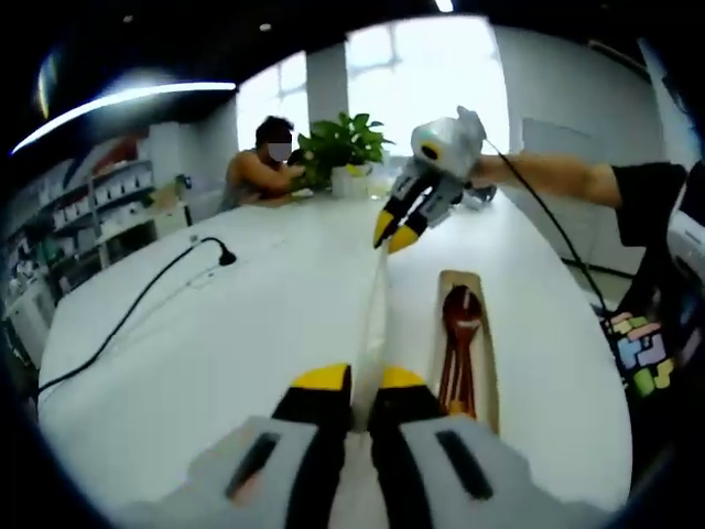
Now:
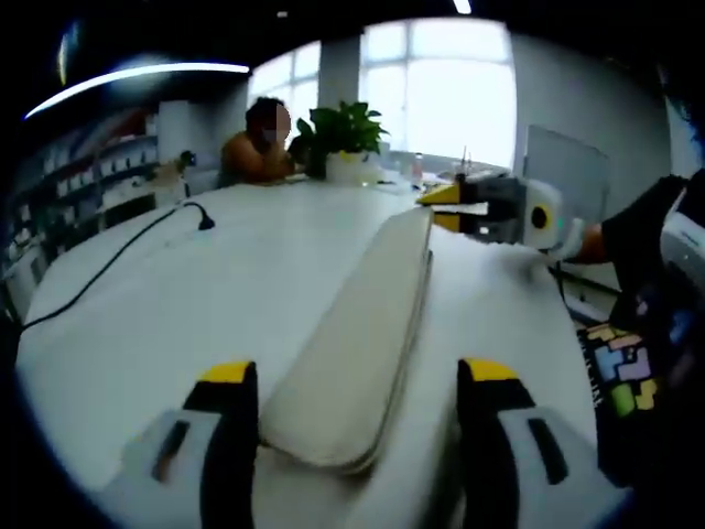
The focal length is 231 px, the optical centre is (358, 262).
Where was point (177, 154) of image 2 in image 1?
[172, 177]
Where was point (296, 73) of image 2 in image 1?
[284, 86]
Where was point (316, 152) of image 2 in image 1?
[321, 167]
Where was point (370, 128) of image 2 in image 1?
[373, 139]
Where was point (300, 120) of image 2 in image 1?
[300, 136]
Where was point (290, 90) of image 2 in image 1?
[279, 104]
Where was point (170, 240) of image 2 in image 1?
[189, 279]
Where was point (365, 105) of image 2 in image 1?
[366, 116]
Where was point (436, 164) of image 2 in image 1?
hidden
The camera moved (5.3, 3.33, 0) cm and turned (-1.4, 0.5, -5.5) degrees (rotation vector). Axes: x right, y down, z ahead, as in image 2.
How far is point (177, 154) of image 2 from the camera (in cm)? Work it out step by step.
In image 1: (172, 177)
Lens distortion: too large to triangulate
Estimated depth ≈ 305.7 cm
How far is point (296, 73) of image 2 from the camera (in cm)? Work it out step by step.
In image 1: (284, 86)
Lens distortion: too large to triangulate
Estimated depth ≈ 243.8 cm
